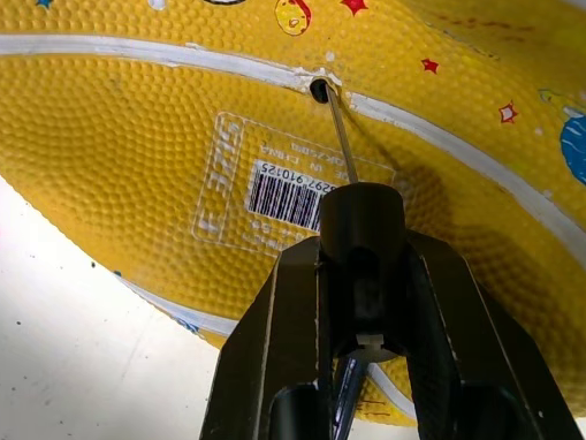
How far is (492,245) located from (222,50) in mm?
72

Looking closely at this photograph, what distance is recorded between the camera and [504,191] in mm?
88

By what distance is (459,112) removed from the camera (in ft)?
0.29

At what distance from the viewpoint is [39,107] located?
10.3cm

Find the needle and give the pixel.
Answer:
(344, 146)

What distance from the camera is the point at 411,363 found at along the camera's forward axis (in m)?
0.08

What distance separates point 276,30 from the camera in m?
0.10

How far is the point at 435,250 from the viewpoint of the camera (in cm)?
8.3

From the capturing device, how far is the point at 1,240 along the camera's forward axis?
0.20 meters

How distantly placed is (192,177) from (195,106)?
0.054 ft

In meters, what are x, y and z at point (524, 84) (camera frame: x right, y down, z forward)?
(0.041, -0.024, 0.078)

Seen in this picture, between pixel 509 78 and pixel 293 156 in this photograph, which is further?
pixel 293 156

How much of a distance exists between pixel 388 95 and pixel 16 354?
18.8 centimetres

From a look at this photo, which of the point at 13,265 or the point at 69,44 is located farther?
the point at 13,265

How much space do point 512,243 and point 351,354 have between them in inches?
1.51

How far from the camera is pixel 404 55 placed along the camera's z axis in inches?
3.61

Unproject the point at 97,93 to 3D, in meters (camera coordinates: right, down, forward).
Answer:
(-0.044, -0.029, 0.105)

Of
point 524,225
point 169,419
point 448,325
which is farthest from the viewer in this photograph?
point 169,419
